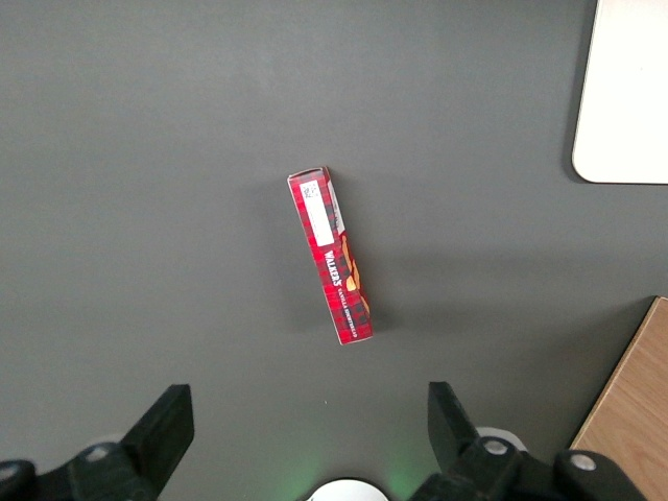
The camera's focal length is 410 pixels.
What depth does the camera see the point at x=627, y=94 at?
497 mm
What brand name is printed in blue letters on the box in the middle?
The brand name is Walkers, but its letters are white, not blue.
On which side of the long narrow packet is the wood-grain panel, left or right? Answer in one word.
Right
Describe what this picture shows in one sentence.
A red plaid Walkers box lies on a plain gray surface, with black gripper fingers at the bottom and parts of a white object and a wooden panel at the right edge.
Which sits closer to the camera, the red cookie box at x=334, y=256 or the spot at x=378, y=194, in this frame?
the red cookie box at x=334, y=256
